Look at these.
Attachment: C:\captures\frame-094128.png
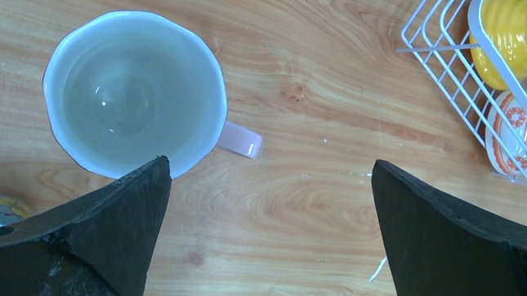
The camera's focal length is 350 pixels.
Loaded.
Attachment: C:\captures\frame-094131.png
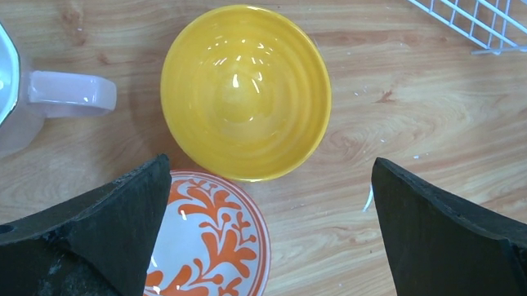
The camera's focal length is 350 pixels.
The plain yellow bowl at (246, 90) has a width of 12.5 centimeters.
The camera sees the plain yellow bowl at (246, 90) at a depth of 28.1 centimeters.
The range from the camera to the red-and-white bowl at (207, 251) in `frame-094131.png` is 25.9 centimeters.
